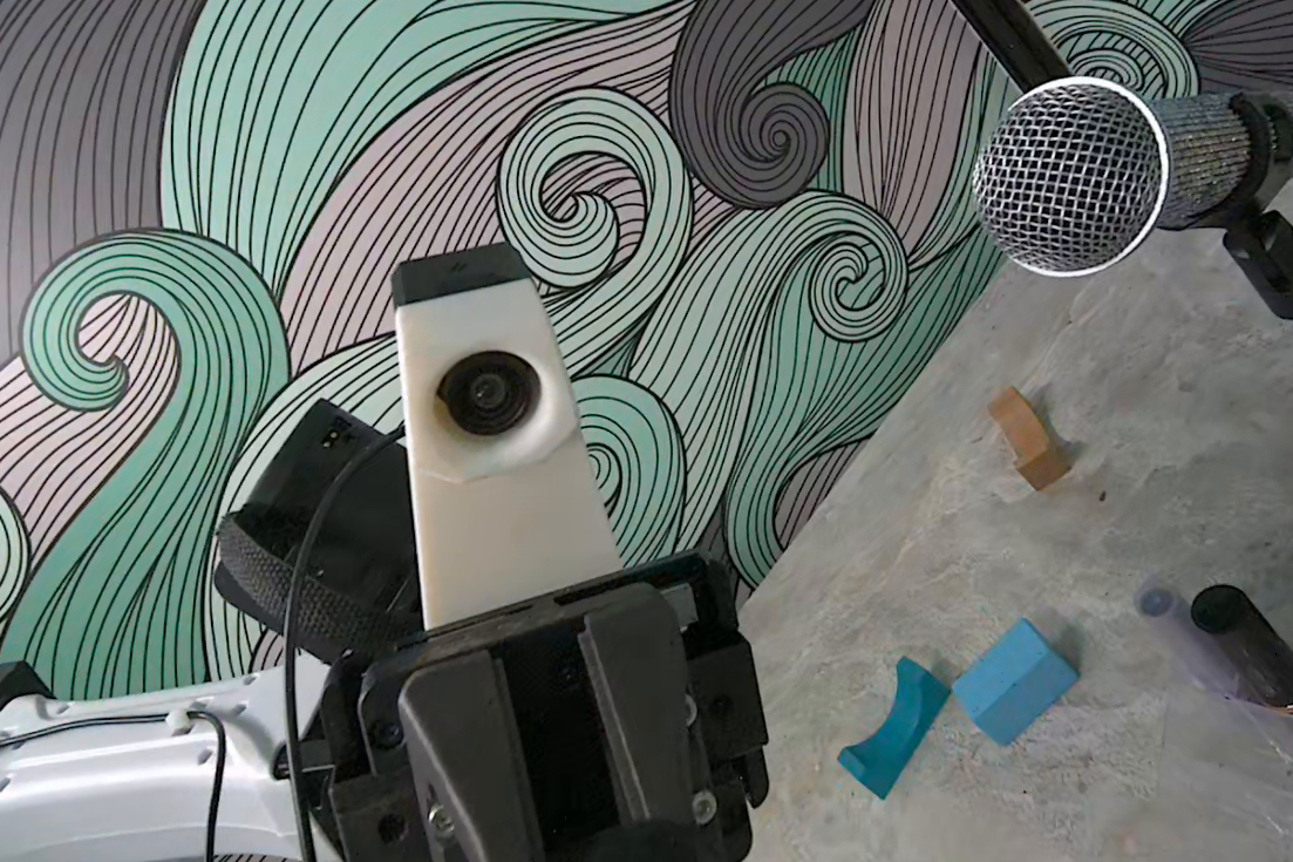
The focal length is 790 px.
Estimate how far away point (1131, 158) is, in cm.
22.2
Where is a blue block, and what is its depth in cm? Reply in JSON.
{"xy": [1018, 677], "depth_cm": 40.7}
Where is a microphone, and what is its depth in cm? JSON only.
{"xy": [1104, 164], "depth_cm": 22.5}
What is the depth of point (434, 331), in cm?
17.0
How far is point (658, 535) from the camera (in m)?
0.72
